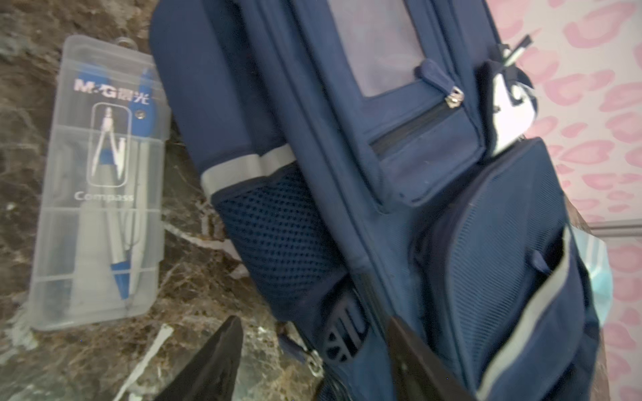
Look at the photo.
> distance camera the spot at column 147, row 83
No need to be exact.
~5 inches
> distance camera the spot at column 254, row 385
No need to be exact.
~5 inches
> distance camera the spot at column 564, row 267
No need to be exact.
~8 inches
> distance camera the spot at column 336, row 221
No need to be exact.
~5 inches
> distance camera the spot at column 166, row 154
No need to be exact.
~5 inches
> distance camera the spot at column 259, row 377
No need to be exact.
~6 inches
